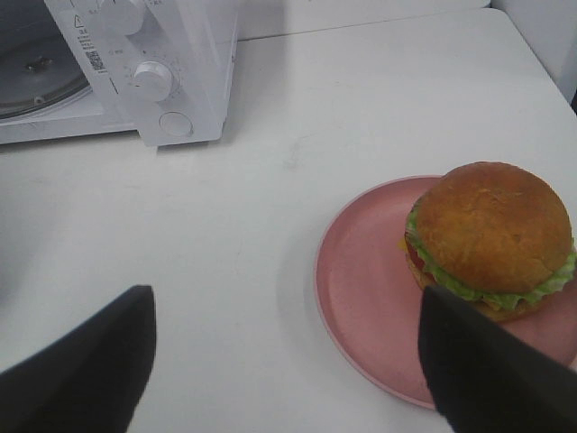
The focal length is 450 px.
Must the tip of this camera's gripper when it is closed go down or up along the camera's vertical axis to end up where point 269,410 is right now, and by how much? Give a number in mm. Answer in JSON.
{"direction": "down", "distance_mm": 126}

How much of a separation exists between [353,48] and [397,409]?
1.625ft

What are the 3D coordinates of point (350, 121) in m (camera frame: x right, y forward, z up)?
(0.075, 0.547, 0.095)

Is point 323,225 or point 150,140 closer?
point 323,225

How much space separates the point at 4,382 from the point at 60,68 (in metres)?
0.612

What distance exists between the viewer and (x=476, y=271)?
311 mm

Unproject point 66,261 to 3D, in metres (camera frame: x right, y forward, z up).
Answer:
(-0.226, 0.462, -0.062)

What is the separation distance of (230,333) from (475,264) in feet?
0.669

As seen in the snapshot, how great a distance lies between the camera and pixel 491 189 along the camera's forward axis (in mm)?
315

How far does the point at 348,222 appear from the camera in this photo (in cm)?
42.1

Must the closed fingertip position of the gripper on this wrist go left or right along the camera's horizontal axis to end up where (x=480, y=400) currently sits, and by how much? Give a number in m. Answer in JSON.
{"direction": "right", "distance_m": 0.038}

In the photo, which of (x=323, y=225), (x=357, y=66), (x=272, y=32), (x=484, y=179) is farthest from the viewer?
(x=272, y=32)

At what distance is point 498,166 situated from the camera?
0.333 m

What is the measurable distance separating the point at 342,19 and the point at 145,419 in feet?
1.999

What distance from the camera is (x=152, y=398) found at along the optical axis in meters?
0.357

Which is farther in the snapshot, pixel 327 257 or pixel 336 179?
pixel 336 179

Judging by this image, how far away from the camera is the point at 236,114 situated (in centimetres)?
58.7

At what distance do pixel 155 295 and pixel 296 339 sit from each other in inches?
5.55

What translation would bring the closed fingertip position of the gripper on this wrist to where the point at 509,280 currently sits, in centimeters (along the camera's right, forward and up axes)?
(14.8, 18.4, -2.3)

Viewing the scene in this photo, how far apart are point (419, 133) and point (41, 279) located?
428 mm

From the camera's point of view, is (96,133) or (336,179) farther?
(96,133)

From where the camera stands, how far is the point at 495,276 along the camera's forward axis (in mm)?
306

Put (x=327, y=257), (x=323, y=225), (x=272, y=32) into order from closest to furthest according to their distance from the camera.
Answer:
(x=327, y=257) < (x=323, y=225) < (x=272, y=32)

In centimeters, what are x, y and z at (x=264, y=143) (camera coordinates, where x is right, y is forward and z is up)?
(-2.9, 54.1, 6.7)

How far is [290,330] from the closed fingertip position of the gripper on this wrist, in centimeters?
26.8

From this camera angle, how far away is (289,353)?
0.364 meters

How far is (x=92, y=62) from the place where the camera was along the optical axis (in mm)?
452
